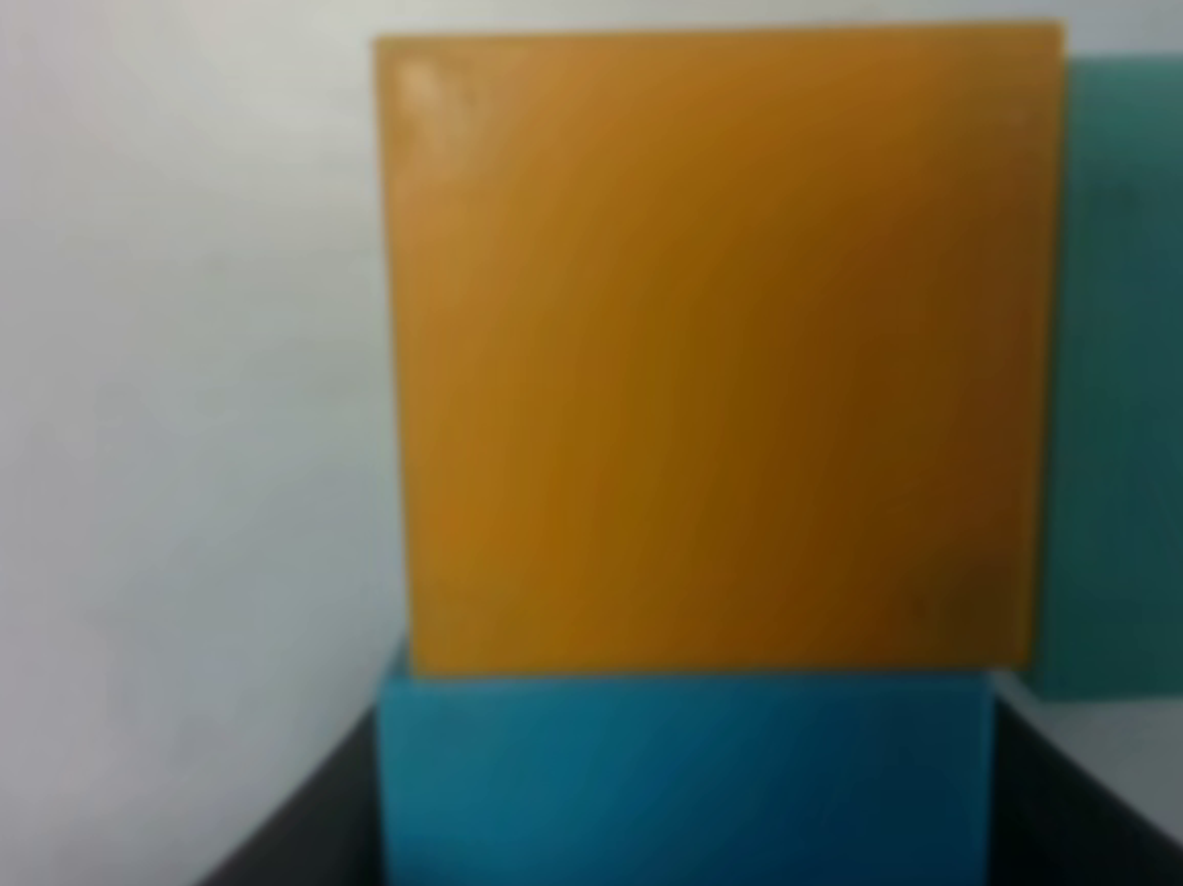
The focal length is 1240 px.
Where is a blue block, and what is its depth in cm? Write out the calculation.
Position in the image: (678, 768)
Opposite edges: (381, 785), (989, 785)
Size in pixels = 989 - 381 = 608 px
Real size ~ 4.5 cm
Distance = focal length * real size / size in pixels = 1240 * 4.5 / 608 = 9.2 cm
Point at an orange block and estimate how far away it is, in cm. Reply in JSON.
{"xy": [721, 348], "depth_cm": 8.6}
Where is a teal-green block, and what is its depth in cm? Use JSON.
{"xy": [1161, 369], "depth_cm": 8.8}
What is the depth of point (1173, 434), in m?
0.089
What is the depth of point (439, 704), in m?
0.092
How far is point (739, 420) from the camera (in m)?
0.087
